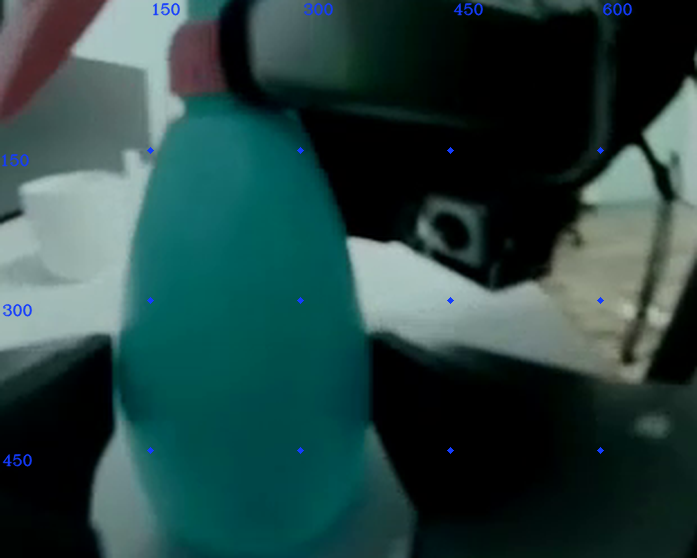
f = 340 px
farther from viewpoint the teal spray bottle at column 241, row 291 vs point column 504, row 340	point column 504, row 340
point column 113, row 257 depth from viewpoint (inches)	9.6
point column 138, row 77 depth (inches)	21.5
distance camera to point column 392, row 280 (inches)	10.7
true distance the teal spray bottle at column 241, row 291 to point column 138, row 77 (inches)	30.4
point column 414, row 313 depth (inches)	9.2
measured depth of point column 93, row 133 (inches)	17.4
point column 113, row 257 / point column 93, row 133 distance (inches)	15.4
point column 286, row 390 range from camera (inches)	2.8
